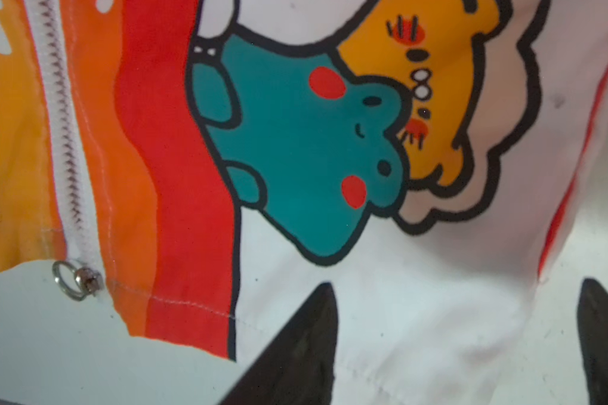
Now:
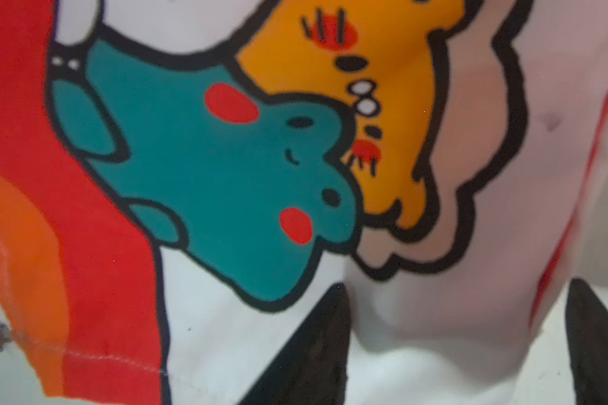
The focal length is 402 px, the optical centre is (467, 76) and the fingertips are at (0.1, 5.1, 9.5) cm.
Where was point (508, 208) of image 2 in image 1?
[525, 166]
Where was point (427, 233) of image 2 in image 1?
[462, 188]
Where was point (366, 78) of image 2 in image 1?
[425, 67]
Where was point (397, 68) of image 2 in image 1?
[448, 61]
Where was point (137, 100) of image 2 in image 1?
[257, 78]
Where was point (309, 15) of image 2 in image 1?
[392, 19]
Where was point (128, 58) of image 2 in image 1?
[255, 48]
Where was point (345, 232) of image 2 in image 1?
[391, 198]
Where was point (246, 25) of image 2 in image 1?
[346, 26]
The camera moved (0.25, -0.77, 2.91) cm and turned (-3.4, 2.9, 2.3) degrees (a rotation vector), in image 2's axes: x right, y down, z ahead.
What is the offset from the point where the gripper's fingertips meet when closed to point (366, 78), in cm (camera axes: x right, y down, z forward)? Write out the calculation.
In image 1: (425, 67)
Lens distortion: small
Without the rotation = (425, 67) rotated by (3.4, -2.9, -2.3) degrees = (403, 45)
Shift in x = 403 − 366 = 37 px
Pixels from centre = 403 − 467 = -64 px
Depth = (focal length × move right − pixels from centre × move ahead) ÷ shift = (402 × 0.25 − (-64) × 2.91) ÷ 37 = (100.5 − (-186.24)) ÷ 37 = 286.74 ÷ 37 = 7.7 cm
Right of the camera = (x − centre x) × depth ÷ focal length = (366 − 467) × 7.7 ÷ 402 = -1.9 cm
Down from the camera = (y − centre y) × depth ÷ focal length = (78 − 76) × 7.7 ÷ 402 = 0.0 cm
From the fingertips = (right, down, depth) − fingertips = (-1.9, 0.0, 7.7) − (0.1, 5.1, 9.5) = (-2.0, -5.1, -1.8) cm
Between the fingers? no
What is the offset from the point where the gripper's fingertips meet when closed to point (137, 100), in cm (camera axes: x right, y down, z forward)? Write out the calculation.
In image 1: (257, 78)
Lens distortion: small
Without the rotation = (257, 78) rotated by (3.4, -2.9, -2.3) degrees = (230, 63)
Shift in x = 230 − 137 = 93 px
Pixels from centre = 230 − 467 = -237 px
Depth = (focal length × move right − pixels from centre × move ahead) ÷ shift = (402 × 0.25 − (-237) × 2.91) ÷ 93 = (100.5 − (-689.67)) ÷ 93 = 790.17 ÷ 93 = 8.5 cm
Right of the camera = (x − centre x) × depth ÷ focal length = (137 − 467) × 8.5 ÷ 402 = -7.0 cm
Down from the camera = (y − centre y) × depth ÷ focal length = (100 − 76) × 8.5 ÷ 402 = 0.5 cm
From the fingertips = (right, down, depth) − fingertips = (-7.0, 0.5, 8.5) − (0.1, 5.1, 9.5) = (-7.1, -4.6, -1.0) cm
Between the fingers? no
